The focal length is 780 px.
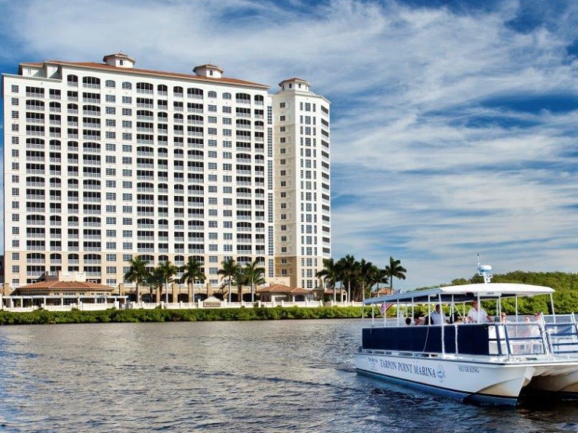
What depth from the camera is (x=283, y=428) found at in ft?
87.3

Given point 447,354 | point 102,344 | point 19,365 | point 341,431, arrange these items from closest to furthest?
1. point 341,431
2. point 447,354
3. point 19,365
4. point 102,344

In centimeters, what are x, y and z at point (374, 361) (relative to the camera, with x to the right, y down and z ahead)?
(425, 724, 3858)

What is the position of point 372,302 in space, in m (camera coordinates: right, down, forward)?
(4.22, 4.36, 39.30)

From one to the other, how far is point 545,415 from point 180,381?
19655 millimetres

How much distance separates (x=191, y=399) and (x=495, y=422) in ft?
45.1

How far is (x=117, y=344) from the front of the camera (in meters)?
67.5

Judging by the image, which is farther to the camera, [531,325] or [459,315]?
[459,315]

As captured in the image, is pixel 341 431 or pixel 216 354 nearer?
pixel 341 431

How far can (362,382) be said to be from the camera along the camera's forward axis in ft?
124

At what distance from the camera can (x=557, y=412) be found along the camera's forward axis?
27.7 metres

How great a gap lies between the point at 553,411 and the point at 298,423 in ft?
30.6

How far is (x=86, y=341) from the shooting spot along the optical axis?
236ft

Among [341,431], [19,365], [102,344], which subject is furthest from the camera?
[102,344]

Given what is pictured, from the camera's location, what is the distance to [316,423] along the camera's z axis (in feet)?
90.0

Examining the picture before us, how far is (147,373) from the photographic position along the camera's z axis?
44.5 meters

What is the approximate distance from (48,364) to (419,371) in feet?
90.1

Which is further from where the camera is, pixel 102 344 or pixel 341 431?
pixel 102 344

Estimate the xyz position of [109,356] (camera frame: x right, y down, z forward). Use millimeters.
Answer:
(-12740, 9966, 55879)

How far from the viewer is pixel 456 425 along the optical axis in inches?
1015

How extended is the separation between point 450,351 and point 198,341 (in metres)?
42.9

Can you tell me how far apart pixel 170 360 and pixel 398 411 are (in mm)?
25365

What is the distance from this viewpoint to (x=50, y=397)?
35409mm
